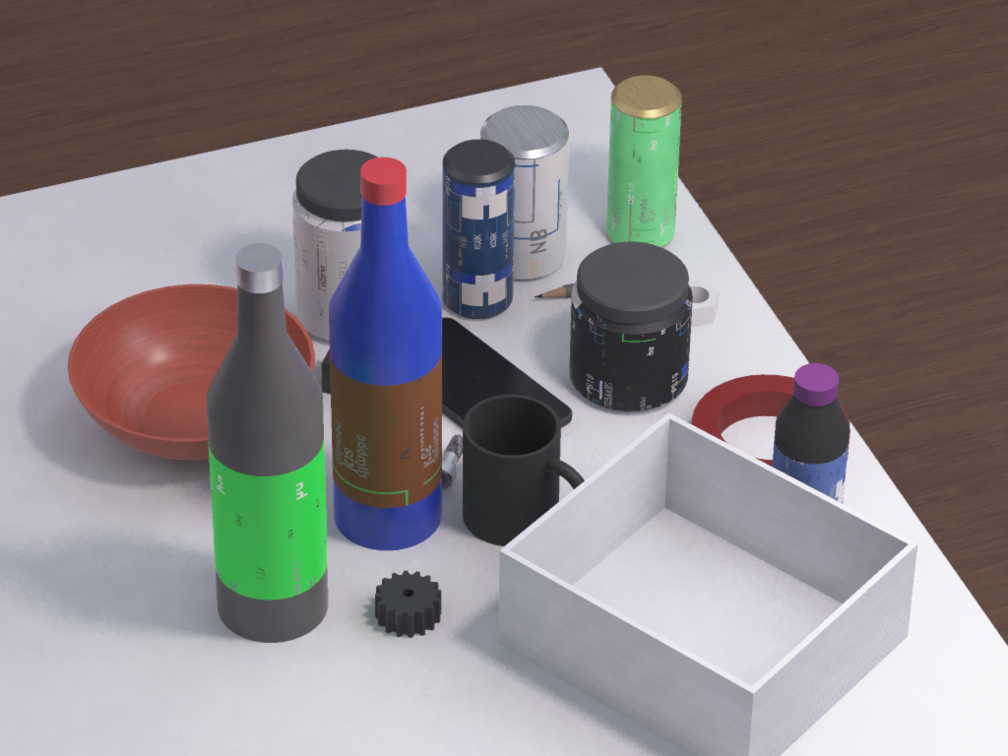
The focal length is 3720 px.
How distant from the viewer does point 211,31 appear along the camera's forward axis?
4.565 m

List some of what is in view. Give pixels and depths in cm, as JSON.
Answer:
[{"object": "bolt", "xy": [451, 460], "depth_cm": 264.2}, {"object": "jar", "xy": [630, 327], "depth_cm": 265.2}]

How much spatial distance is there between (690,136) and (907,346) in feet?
1.474

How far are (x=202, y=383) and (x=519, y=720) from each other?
411 millimetres

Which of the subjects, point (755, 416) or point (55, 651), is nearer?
point (55, 651)

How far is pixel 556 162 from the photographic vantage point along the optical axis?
108.64 inches

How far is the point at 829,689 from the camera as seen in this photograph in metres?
2.459

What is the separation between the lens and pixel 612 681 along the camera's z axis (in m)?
2.455

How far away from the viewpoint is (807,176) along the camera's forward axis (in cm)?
435.0

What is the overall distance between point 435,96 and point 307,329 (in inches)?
68.10

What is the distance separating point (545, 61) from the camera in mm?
4524

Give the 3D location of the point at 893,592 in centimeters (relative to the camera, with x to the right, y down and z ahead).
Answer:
(25.9, 14.2, 247.5)

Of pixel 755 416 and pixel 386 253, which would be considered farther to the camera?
pixel 755 416

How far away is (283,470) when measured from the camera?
242.1cm

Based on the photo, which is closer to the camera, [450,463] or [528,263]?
[450,463]

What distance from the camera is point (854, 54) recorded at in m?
4.543

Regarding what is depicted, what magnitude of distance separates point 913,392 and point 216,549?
1.684 meters

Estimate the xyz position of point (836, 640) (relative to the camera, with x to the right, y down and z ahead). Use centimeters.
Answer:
(21.7, 17.2, 243.3)
